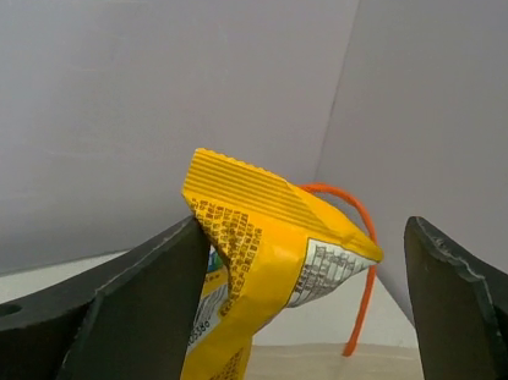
What's the straight-line gap from fingertip to the yellow snack? -> 0.4 inches.
